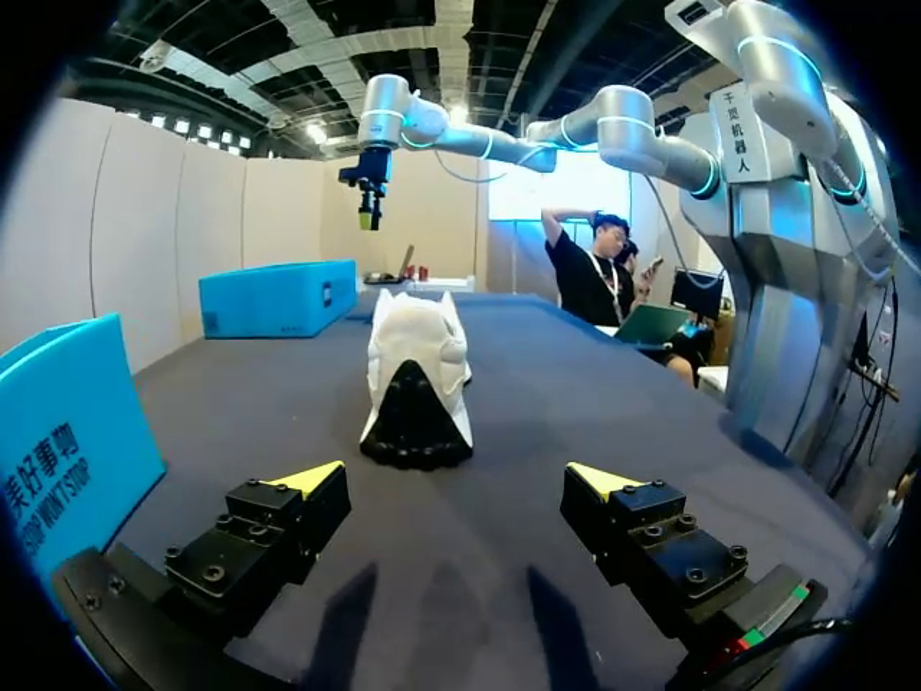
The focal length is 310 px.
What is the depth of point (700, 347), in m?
1.865
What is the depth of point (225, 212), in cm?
172.4
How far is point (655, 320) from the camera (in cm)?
105.4
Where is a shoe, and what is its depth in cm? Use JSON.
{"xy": [415, 375], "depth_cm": 20.2}
